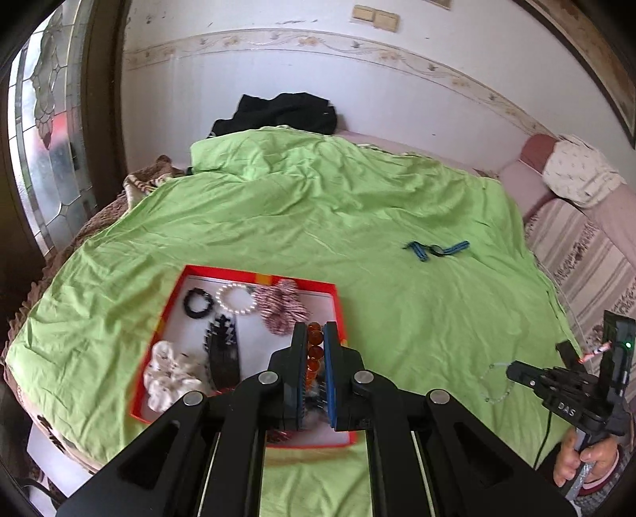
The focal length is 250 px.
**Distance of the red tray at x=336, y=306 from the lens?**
15.7 inches

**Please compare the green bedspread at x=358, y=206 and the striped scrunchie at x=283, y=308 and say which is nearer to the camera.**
the striped scrunchie

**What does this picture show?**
A black gripper is held over a bed where hair accessories and jewelry lie in and around a shallow box, while a person's hand holds another device at the right.

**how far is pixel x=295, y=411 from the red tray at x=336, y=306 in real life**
13.1 inches

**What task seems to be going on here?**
Someone seems to be using grippers to pick up or sort small accessories.

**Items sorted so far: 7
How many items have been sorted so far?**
7 items

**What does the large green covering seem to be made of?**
Fabric

